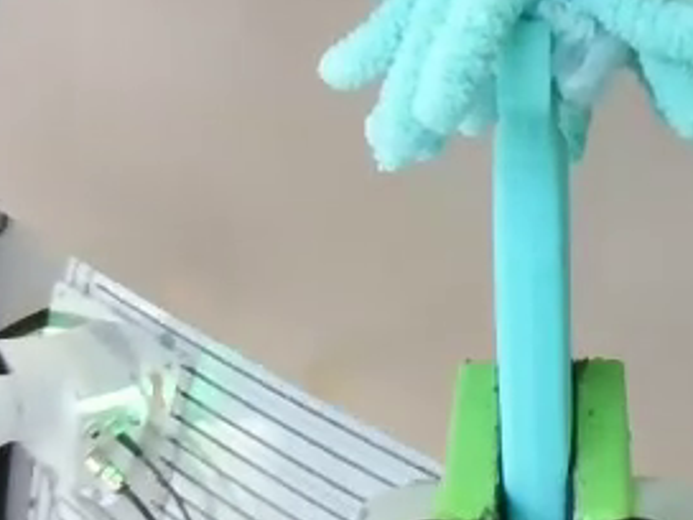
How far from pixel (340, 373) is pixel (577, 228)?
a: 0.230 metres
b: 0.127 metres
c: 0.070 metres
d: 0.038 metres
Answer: a
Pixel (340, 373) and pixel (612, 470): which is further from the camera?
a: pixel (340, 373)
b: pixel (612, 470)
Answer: a
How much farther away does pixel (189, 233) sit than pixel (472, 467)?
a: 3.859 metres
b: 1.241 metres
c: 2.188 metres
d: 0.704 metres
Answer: d
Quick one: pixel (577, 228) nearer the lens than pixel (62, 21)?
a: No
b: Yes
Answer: b
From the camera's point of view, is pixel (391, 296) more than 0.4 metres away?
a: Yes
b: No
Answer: a
